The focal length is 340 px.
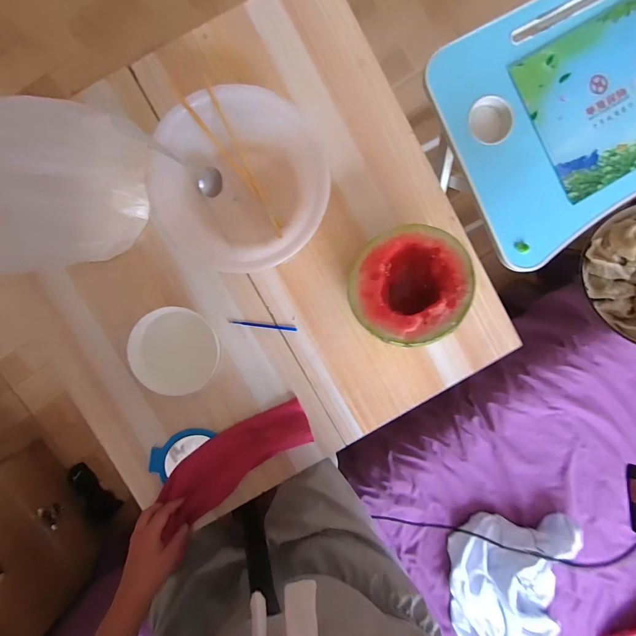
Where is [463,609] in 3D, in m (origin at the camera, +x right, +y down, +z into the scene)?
(0.277, 0.557, 0.653)

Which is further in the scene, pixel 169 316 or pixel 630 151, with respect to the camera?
pixel 630 151

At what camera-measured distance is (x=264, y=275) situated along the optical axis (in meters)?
0.548

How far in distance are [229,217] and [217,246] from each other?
5.2cm

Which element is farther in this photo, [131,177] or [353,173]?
[353,173]

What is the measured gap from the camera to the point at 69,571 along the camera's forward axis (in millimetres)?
1007

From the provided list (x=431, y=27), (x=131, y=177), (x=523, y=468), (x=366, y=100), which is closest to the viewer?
(x=131, y=177)

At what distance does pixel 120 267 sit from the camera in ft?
1.750

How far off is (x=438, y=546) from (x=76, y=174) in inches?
35.44

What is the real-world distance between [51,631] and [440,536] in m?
0.908

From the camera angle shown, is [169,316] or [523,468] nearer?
[169,316]

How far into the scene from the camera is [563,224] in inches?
22.70

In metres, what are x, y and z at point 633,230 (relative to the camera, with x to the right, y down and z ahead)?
(0.365, -0.101, 0.396)

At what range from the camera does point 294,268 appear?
55.0 cm

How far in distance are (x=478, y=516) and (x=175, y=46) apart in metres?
0.958

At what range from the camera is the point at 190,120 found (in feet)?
1.527

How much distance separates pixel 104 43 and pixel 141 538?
48.43 inches

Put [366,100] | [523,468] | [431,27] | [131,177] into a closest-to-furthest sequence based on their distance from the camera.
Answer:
[131,177]
[366,100]
[523,468]
[431,27]

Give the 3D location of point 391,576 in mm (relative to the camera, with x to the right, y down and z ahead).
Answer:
(99, 347, 460)

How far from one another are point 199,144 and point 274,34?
0.702 feet

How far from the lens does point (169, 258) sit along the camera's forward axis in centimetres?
54.3

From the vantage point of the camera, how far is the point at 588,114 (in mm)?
566

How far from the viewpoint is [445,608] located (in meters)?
0.678
